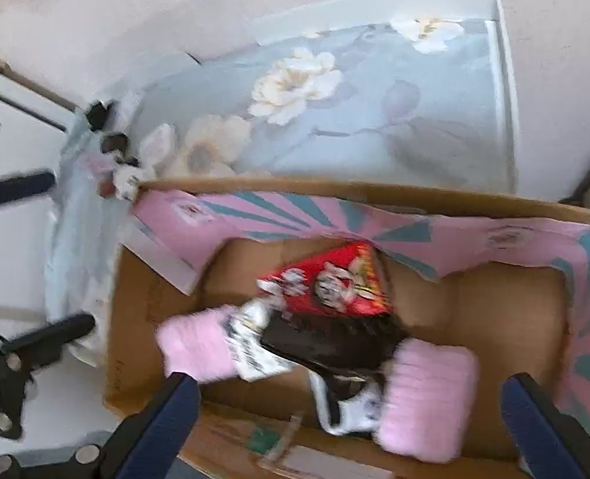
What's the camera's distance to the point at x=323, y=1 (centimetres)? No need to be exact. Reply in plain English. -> It's about 31 cm away.
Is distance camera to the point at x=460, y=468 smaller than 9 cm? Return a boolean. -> False
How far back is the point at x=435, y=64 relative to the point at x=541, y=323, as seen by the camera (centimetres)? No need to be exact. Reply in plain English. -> 9 cm.
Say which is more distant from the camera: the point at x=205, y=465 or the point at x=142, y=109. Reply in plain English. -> I'd go with the point at x=142, y=109.
